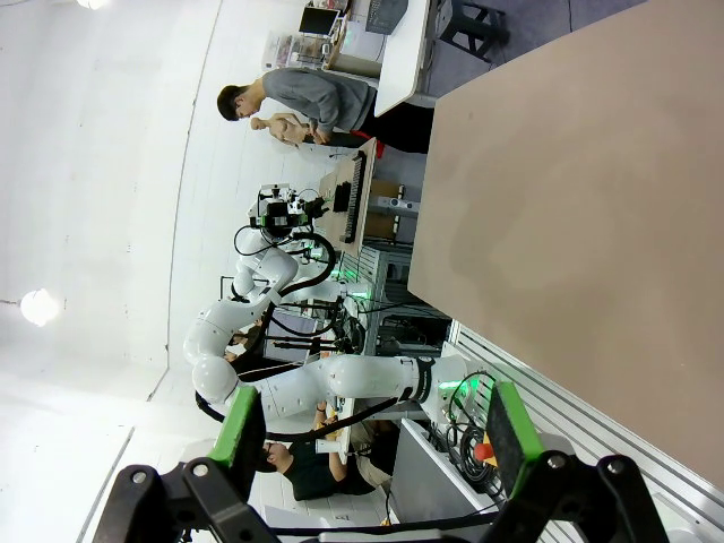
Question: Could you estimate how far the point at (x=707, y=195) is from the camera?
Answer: approximately 33.9 cm

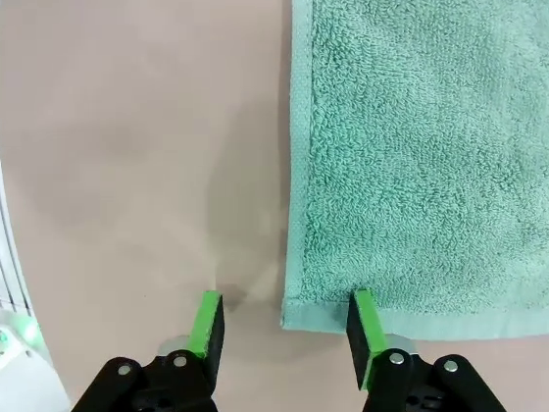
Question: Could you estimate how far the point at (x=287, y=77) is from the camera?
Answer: approximately 12.5 cm

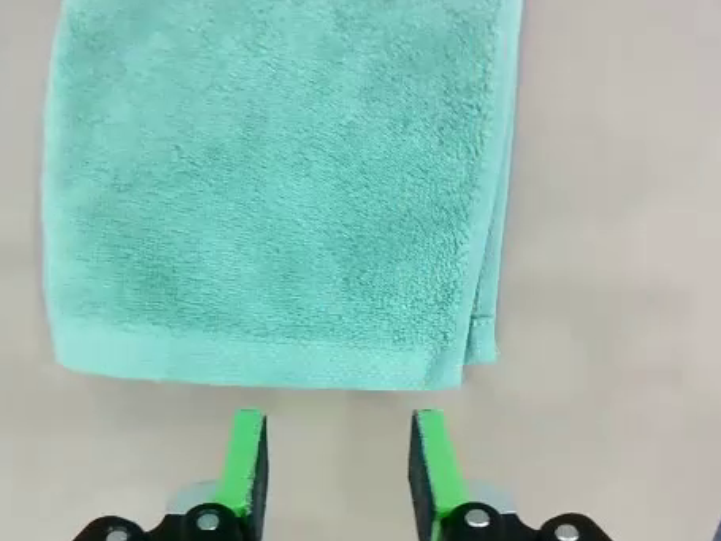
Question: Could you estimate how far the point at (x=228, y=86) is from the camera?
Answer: approximately 19.3 cm

